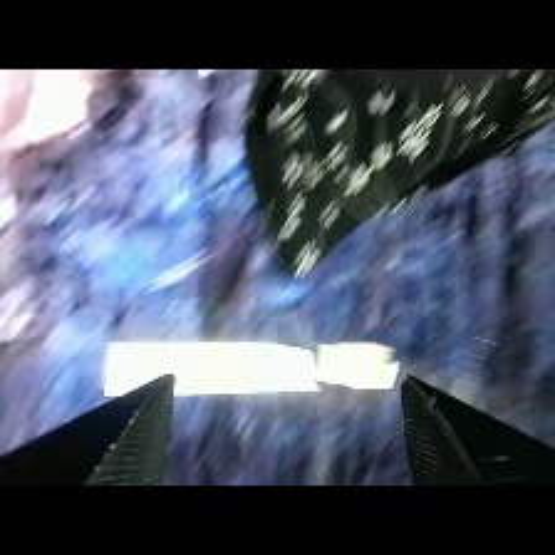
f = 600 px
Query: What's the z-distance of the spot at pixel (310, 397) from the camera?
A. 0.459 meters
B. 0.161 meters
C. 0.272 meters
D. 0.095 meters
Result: C. 0.272 meters
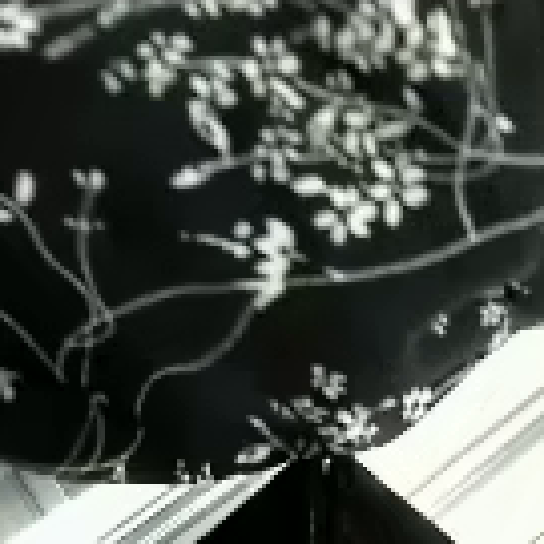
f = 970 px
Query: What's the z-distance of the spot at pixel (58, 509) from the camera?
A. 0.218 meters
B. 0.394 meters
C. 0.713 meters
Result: A. 0.218 meters
